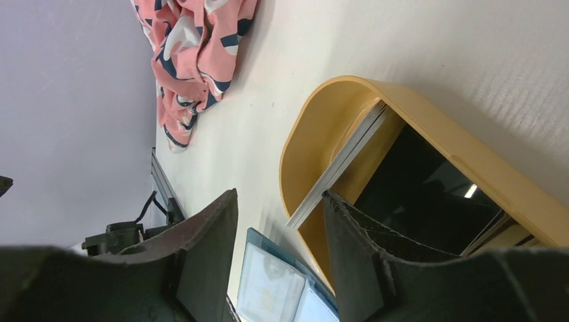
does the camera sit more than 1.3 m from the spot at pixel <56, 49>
No
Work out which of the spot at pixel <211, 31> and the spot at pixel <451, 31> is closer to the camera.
The spot at pixel <451, 31> is closest.
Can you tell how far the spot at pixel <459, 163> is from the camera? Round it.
About 0.10 m.
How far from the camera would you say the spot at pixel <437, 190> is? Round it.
It's roughly 0.15 m from the lens.
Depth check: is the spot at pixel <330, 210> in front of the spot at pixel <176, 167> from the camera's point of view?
Yes
